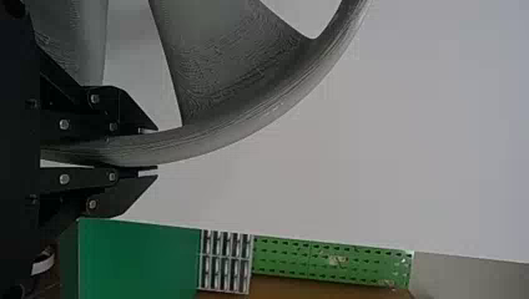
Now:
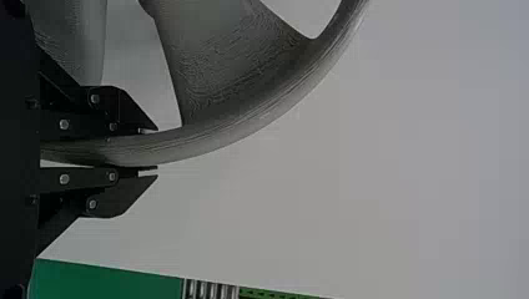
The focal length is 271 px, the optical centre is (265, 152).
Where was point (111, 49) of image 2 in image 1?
[136, 41]
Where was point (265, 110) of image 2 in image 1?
moved
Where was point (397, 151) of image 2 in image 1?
[376, 115]
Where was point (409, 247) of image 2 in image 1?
[390, 196]
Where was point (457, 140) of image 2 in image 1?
[427, 104]
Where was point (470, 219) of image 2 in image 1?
[442, 171]
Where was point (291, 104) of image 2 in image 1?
moved
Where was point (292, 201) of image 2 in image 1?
[290, 161]
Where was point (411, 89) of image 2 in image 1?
[386, 62]
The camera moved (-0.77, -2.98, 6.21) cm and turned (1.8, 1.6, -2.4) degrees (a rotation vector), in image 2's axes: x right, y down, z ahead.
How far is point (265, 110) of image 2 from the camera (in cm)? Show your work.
Match in image 1: it moved, so can't triangulate
Estimated depth ≈ 12.3 cm
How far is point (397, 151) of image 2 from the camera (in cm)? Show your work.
Match in image 1: (376, 115)
Lens distortion: small
Without the rotation = (376, 115) rotated by (-1.8, -1.6, 2.4) degrees = (368, 128)
Disparity in x = 368 - 397 = -29 px
Pixels from centre = 368 - 265 = 103 px
Depth = (focal length * move right - pixels from centre * move ahead) / disparity = (271 * (-0.77) - 103 * 6.21) / (-29) = (-208.67 - 639.63) / (-29) = -848.3 / (-29) = 29.3 cm
